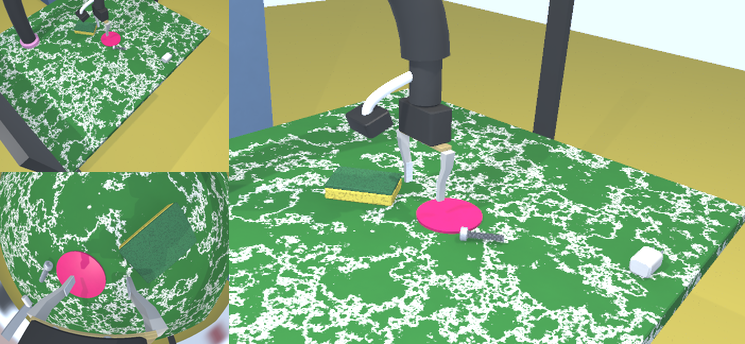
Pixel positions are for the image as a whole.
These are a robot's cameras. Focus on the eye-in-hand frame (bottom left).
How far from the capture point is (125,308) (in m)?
0.180

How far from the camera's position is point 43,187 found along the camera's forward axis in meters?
0.100

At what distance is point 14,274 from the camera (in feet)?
0.596

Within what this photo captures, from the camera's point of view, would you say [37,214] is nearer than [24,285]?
Yes

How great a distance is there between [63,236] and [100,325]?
0.806ft

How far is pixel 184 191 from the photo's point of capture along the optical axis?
0.307 ft

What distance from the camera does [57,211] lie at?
11.9 centimetres

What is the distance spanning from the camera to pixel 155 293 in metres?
0.162

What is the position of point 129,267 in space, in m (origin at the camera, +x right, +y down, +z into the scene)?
(0.023, 0.014, 0.145)

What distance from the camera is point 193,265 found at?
137 millimetres

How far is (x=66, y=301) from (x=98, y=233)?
0.579 ft

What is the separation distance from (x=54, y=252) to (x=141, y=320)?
25.2cm

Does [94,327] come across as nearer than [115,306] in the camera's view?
No

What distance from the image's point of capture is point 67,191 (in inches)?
4.18

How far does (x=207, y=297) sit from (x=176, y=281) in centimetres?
19.1

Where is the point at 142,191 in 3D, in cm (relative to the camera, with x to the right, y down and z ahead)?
(4.0, -9.4, 10.4)

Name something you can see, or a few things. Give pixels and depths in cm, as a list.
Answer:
- sponge [159, 243]: 10.5 cm
- bolt [47, 267]: 13.5 cm
- coaster [83, 273]: 14.9 cm
- plug [26, 301]: 19.6 cm

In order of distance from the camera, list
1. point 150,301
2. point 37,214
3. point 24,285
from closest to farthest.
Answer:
point 37,214, point 150,301, point 24,285
